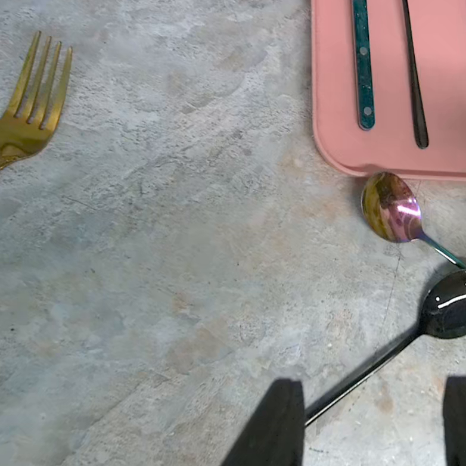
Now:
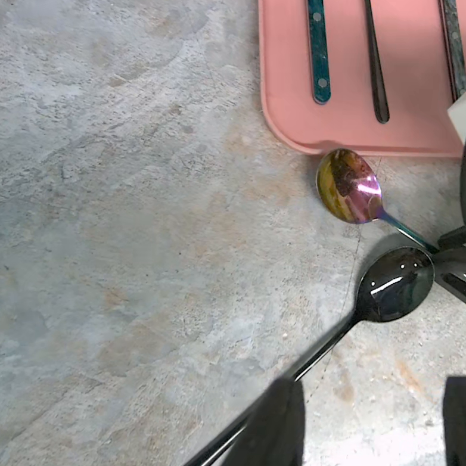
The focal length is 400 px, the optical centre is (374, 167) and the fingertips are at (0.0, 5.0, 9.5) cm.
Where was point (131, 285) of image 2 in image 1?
[195, 291]
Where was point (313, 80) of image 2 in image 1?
[359, 108]
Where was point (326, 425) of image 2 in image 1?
[367, 434]
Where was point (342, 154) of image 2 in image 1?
[386, 177]
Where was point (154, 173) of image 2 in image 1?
[217, 190]
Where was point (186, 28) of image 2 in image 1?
[247, 62]
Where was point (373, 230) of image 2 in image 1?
[413, 250]
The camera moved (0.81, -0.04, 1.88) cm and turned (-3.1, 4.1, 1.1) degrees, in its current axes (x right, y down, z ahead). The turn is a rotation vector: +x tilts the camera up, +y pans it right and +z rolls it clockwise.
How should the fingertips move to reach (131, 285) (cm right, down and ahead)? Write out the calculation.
Same point in image 1: (195, 291)
Lens distortion: small
Without the rotation = (195, 291) rotated by (3.1, -4.1, -1.1) degrees = (165, 275)
Shift in x = 165 - 131 = 34 px
Pixels from centre = 165 - 374 = -209 px
Depth = (focal length × move right - pixels from centre × move ahead) / shift = (400 × 0.81 - (-209) × 1.88) / 34 = (324 - (-392.92)) / 34 = 716.92 / 34 = 21.1 cm
Right of the camera ≈ -12.8 cm
Down from the camera ≈ 5.8 cm
From the fingertips = (right, down, depth) - fingertips = (-12.8, 5.8, 21.1) - (0.0, 5.0, 9.5) = (-12.8, 0.8, 11.6) cm
Between the fingers? no
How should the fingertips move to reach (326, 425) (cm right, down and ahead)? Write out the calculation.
Same point in image 1: (367, 434)
Lens distortion: small
Without the rotation = (367, 434) rotated by (3.1, -4.1, -1.1) degrees = (344, 405)
Shift in y = 405 - 425 = -20 px
Pixels from centre = 405 - 167 = 238 px
Depth = (focal length × move down - pixels from centre × move ahead) / shift = (400 × (-0.04) - 238 × 1.88) / (-20) = (-16 - 447.44) / (-20) = -463.44 / (-20) = 23.2 cm
Right of the camera ≈ -2.7 cm
Down from the camera ≈ 14.1 cm
From the fingertips = (right, down, depth) - fingertips = (-2.7, 14.1, 23.2) - (0.0, 5.0, 9.5) = (-2.7, 9.1, 13.7) cm
Between the fingers? no
